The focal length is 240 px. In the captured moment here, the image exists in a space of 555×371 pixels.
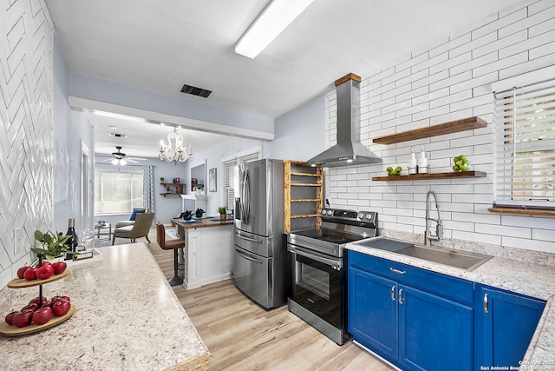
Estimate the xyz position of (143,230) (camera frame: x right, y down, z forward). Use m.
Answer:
(-3.35, 1.13, 5.92)

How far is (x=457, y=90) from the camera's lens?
203 centimetres

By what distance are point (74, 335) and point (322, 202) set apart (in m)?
2.78

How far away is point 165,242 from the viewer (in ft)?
11.5

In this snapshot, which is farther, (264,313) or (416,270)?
(264,313)

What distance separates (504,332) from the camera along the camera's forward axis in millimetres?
1302

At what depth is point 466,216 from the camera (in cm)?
195

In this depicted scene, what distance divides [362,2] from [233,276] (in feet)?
11.4

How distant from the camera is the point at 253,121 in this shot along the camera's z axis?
3.95m

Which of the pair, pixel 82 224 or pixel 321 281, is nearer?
pixel 321 281

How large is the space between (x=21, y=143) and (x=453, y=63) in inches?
122

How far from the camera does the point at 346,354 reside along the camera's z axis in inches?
79.6

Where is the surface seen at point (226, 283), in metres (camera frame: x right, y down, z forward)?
(-0.75, 1.45, 3.52)

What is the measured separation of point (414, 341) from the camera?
5.54ft

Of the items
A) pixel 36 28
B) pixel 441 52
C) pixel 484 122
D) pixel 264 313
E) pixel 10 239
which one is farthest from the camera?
pixel 264 313

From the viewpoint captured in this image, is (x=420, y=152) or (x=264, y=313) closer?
(x=420, y=152)

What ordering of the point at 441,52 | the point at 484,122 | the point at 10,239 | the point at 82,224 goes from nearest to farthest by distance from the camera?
the point at 10,239
the point at 484,122
the point at 441,52
the point at 82,224

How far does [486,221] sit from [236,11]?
247 cm

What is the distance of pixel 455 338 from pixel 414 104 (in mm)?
1940

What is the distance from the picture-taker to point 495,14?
180cm

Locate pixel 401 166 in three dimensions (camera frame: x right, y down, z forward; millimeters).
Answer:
(1259, -193, 2396)

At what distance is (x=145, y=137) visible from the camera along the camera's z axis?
5.73m

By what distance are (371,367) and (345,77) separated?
2.78 metres
